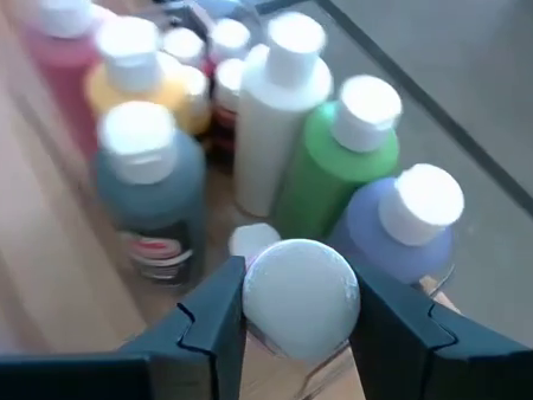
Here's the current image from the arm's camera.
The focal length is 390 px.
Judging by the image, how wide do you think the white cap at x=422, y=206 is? 3.4 cm.
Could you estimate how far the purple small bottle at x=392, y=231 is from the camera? 16.4 cm.
